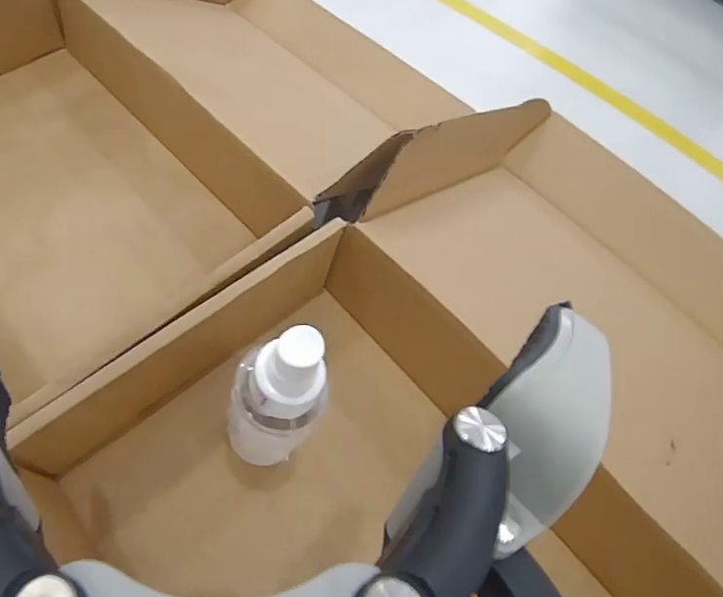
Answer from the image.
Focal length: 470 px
1. how far away is the small white bottle @ 277,404 from the camera in this shot
I need it in cm.
Around 16.7 cm.
2. How distant is the small white bottle @ 277,404 from the spot at pixel 684,103? I need it in cm.
That's roughly 200.2 cm.
3. What is the depth value of the spot at pixel 684,103? I need it in cm.
172.1 cm from the camera.
4. Can you tell how far the spot at pixel 611,596 is from the camera? I need it in cm.
It's about 27.9 cm away.
5. Which is at a greater distance from the camera, the spot at pixel 245,7 or the spot at pixel 474,541?
It's the spot at pixel 245,7.
